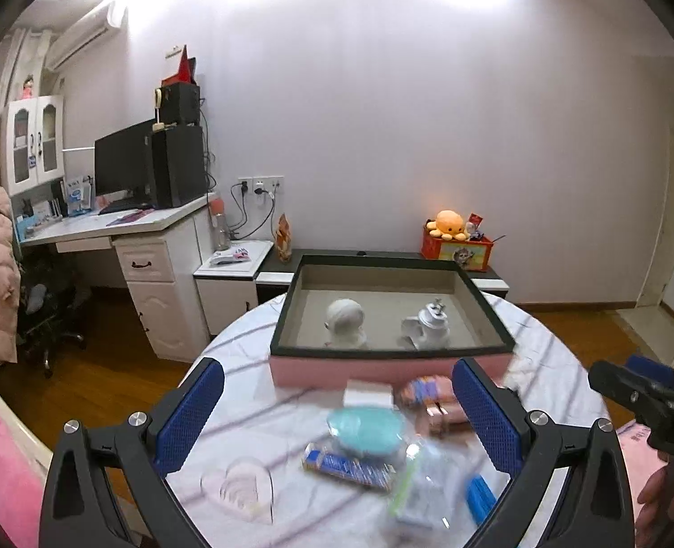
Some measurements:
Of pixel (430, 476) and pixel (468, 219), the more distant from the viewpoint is pixel (468, 219).
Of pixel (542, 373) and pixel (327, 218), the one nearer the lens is pixel (542, 373).
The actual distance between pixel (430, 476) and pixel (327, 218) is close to 133cm.
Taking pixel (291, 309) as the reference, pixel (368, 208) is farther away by 101cm.
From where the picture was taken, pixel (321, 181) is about 132cm away.
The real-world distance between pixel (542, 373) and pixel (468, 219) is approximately 127cm.
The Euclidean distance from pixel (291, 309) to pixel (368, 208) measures 110cm.
